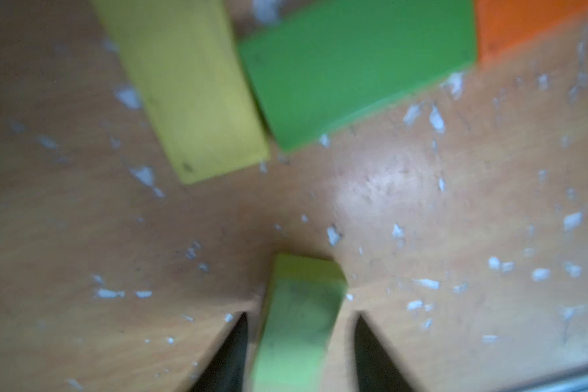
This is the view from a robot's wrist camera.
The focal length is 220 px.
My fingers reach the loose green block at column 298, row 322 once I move 0.1 centimetres to the right, 1.0 centimetres up and 0.7 centimetres back.
